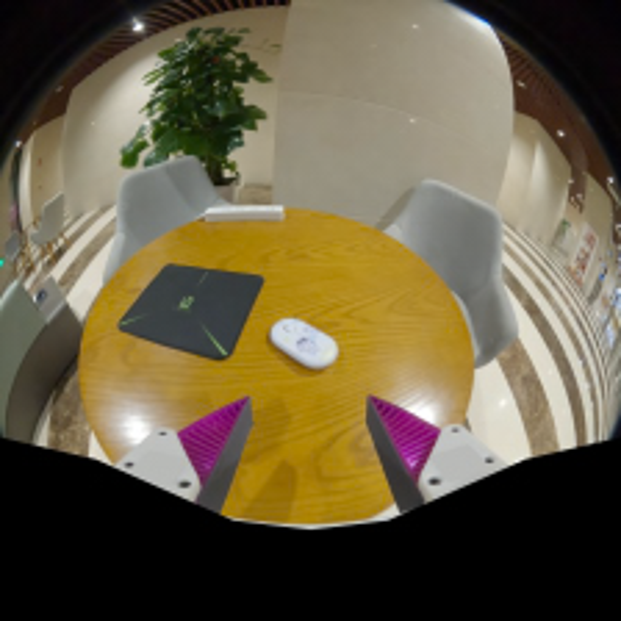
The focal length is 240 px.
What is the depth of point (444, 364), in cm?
35.9
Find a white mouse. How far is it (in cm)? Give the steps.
Position in the image: (306, 342)
Edges: (272, 324), (334, 361)
Span in pixels = √((334 - 272)² + (361 - 324)²) = 72 px
Real span ≈ 10.9 cm
Distance = focal length × real span / span in pixels = 240 × 10.9 / 72 = 36.3 cm
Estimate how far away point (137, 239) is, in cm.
93.1
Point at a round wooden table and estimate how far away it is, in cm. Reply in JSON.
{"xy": [361, 278], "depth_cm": 50.3}
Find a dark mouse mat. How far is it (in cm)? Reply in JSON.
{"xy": [192, 303], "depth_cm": 40.6}
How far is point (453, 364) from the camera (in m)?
0.359
